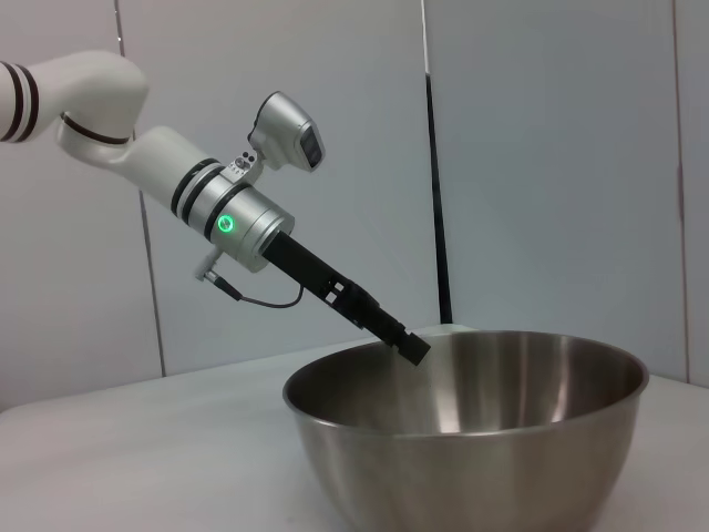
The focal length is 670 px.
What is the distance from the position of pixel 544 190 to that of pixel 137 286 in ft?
1.650

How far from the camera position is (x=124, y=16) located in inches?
30.99

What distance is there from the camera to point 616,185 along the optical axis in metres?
0.696

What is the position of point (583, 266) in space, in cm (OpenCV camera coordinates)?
(24.8, -0.1, 75.6)

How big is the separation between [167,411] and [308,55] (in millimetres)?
483

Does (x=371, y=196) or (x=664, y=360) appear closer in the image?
(x=664, y=360)

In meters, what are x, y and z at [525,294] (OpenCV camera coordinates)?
(0.208, 0.034, 0.853)

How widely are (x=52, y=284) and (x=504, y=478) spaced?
63.7cm

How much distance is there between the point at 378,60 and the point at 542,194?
30.4cm

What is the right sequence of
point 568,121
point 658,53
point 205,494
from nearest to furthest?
point 205,494 → point 658,53 → point 568,121

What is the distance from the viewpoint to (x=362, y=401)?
493mm

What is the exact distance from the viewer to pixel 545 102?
30.17 inches

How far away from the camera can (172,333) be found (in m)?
0.848

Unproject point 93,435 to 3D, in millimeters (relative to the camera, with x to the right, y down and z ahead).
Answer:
(-258, 161, 651)

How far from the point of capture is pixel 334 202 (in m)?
0.920

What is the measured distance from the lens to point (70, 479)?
1.786 feet

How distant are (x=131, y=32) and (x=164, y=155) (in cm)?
36.9

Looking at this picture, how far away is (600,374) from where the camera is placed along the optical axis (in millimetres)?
423

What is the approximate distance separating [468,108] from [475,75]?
0.044 metres

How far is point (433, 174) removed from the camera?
0.984 metres

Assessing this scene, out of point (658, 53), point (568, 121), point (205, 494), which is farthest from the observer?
point (568, 121)

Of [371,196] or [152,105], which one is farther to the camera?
[371,196]

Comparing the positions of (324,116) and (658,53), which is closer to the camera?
(658,53)
